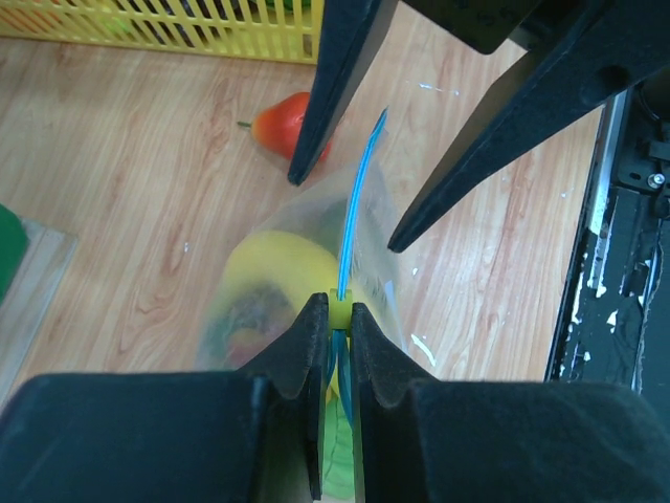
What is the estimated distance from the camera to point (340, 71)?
0.11m

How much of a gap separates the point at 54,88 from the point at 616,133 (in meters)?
0.58

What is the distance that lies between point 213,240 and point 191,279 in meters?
0.04

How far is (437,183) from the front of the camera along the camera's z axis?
0.421 feet

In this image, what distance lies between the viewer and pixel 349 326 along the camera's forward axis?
0.11m

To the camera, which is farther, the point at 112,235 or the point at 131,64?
the point at 131,64

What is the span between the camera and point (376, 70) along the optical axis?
42.2 centimetres

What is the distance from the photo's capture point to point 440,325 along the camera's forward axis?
37.5 centimetres

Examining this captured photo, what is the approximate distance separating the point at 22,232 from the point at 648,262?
55.2 centimetres

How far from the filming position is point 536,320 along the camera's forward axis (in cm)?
37.5

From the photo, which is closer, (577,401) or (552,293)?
(577,401)

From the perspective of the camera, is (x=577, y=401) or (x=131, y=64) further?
(x=131, y=64)

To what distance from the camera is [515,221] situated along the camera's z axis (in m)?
0.39

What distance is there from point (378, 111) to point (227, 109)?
0.15 meters

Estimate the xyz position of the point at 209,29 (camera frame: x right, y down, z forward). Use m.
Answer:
(-0.121, -0.206, 0.371)

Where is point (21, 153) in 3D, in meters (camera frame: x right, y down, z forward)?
(-0.325, -0.103, 0.410)

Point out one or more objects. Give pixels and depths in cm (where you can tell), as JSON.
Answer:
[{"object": "teal-blue zipper", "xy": [356, 199]}, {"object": "red fruit", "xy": [274, 124], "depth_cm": 36.3}]

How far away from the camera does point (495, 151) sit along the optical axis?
4.45 inches
